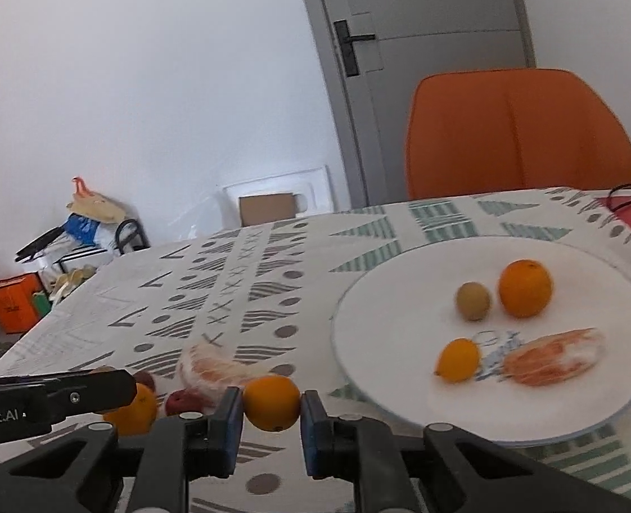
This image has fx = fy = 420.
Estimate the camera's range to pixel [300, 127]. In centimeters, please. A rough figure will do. ~169 cm.
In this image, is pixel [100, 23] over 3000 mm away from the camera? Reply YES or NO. NO.
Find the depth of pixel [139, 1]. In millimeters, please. ~1473 mm.
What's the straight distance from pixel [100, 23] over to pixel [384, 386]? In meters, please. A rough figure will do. ~2.00 m.
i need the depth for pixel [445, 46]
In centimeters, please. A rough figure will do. ~148 cm.
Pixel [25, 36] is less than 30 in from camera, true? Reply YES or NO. NO.
